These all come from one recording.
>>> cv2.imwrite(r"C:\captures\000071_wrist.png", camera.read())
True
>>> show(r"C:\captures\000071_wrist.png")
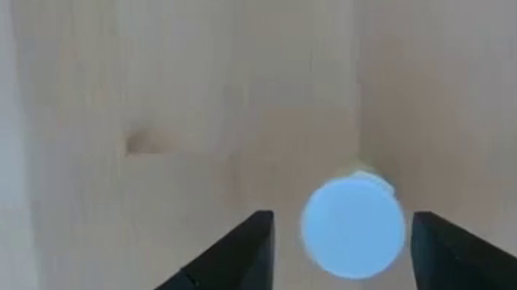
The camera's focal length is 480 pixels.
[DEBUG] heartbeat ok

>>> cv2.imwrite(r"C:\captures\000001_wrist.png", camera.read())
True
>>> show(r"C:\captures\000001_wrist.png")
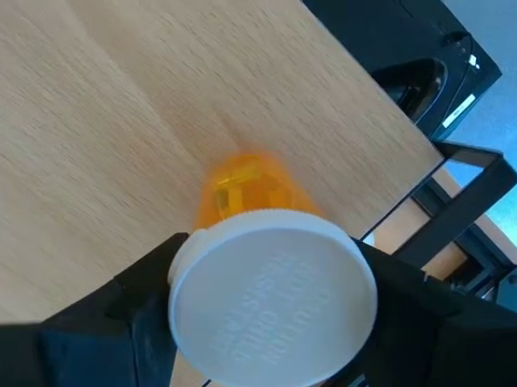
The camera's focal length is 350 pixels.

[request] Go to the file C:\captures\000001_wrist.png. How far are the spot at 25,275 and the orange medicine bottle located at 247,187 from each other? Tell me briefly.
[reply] Around 0.098 m, point to point.
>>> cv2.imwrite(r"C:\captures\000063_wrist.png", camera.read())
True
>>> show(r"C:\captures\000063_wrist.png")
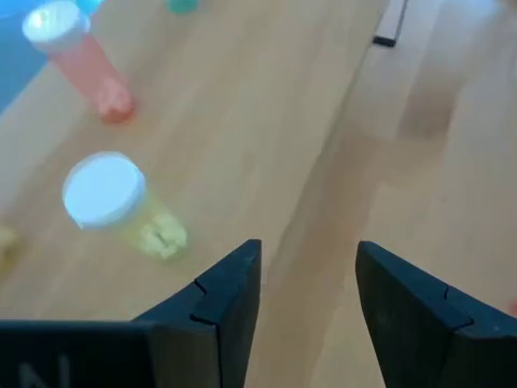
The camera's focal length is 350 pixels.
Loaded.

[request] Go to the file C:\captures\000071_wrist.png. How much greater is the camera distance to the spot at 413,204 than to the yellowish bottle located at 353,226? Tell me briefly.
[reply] By about 0.058 m.
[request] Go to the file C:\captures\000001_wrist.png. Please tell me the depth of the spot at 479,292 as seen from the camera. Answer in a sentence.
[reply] The spot at 479,292 sits about 0.300 m away.
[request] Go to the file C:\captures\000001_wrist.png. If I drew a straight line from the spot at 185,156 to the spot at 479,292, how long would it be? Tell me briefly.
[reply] About 0.286 m apart.
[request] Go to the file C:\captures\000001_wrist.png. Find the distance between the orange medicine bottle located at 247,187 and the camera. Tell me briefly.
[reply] About 0.123 m.
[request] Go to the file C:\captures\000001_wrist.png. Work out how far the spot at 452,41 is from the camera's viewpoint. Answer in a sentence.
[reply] I'd estimate 0.602 m.
